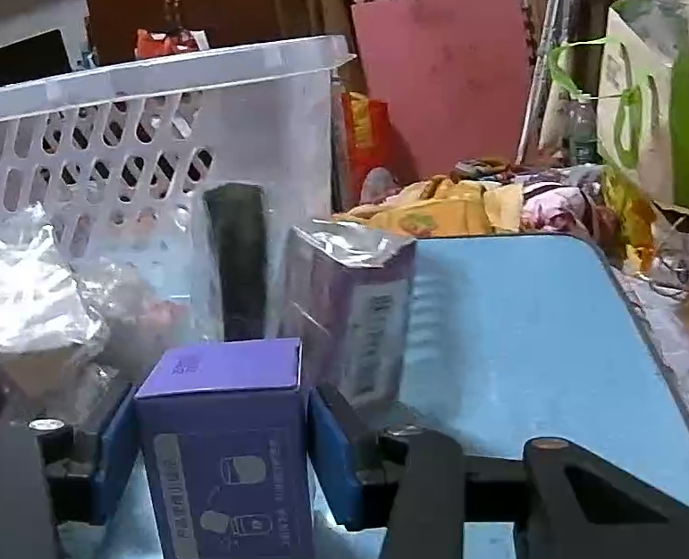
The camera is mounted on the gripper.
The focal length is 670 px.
<question>Please report the distance between the lens and pixel (205, 230). Use m. Roughly is fine. Just the number.</question>
<answer>0.25</answer>
<question>What's the distance to pixel (130, 204) from the camera position in m? Roughly is fine. Just the number.</question>
<answer>0.29</answer>
<question>How far does pixel (136, 8) lie from the point of view of this shot in m? Roughly is fine. Just the number.</question>
<answer>2.38</answer>
<question>Estimate the distance that separates pixel (130, 204) and pixel (355, 67). Use m. Roughly is fine. Just the number.</question>
<answer>2.56</answer>
<question>What is the depth value of pixel (355, 67) in m? Roughly is fine. Just the number.</question>
<answer>2.70</answer>
